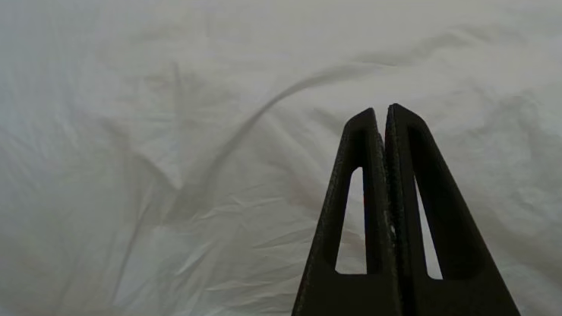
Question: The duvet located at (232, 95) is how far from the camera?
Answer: 0.430 m.

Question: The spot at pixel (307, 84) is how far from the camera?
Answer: 0.420 m.

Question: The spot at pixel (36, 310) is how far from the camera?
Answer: 0.553 m.

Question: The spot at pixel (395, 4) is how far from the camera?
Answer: 0.444 m.

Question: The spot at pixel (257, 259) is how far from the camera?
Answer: 0.492 m.

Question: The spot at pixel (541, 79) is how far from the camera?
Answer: 0.409 m.

